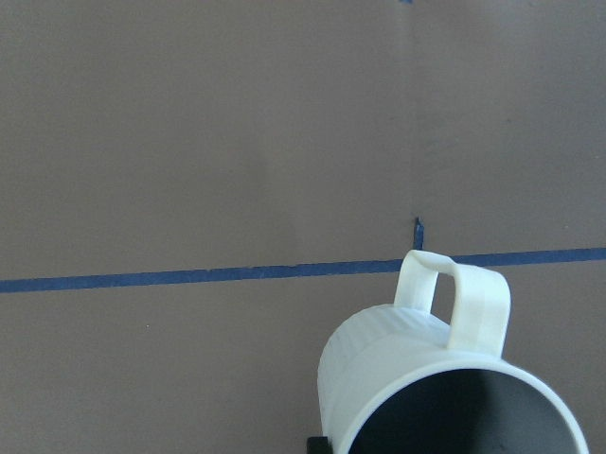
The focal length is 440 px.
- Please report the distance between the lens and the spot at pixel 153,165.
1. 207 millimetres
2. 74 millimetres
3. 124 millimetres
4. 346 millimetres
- 4.
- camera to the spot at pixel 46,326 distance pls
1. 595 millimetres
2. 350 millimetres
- 2.
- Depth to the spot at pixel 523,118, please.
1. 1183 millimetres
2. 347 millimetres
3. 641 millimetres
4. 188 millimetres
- 2.
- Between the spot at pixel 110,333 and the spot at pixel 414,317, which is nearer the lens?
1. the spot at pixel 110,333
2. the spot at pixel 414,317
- 2.
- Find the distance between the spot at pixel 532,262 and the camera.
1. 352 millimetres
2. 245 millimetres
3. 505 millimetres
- 1.
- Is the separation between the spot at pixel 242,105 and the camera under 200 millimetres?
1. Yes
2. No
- 2.
